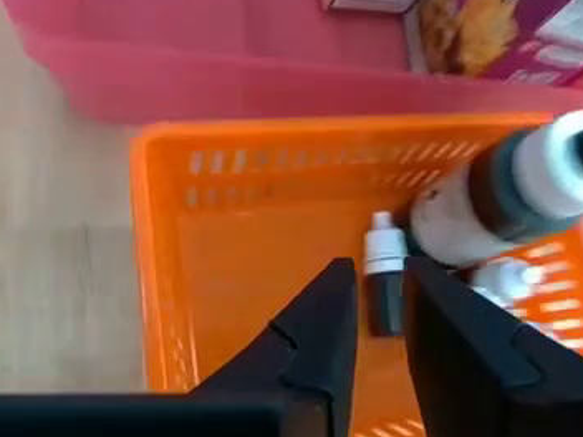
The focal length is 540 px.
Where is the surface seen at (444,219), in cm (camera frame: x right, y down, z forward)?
(5.3, 0.0, 18.2)

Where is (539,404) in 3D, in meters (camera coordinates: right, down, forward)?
(0.024, 0.018, 0.051)

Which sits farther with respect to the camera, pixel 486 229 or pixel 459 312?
pixel 486 229

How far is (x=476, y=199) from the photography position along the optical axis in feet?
0.540

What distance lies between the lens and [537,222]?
0.152 meters

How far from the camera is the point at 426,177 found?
21.7 centimetres

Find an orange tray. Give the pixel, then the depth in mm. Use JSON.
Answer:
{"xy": [242, 255], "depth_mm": 208}

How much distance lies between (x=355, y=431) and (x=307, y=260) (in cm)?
6.5

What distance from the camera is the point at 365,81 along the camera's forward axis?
6.59 inches

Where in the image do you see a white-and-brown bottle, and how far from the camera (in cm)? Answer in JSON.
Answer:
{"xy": [530, 182], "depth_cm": 14.5}

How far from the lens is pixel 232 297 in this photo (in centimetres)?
20.3

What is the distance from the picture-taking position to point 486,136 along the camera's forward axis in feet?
0.630

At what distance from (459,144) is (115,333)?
13.9cm

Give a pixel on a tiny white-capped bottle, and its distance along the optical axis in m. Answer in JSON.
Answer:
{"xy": [383, 267], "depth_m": 0.203}

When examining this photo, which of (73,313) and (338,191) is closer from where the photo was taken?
(73,313)

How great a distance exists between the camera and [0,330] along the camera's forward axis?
0.185m

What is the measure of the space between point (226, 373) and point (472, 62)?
0.567ft

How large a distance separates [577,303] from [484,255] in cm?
4.1

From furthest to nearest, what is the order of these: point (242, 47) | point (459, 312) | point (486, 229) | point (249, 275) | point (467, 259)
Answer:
1. point (242, 47)
2. point (249, 275)
3. point (467, 259)
4. point (486, 229)
5. point (459, 312)

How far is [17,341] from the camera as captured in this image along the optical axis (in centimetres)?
18.5
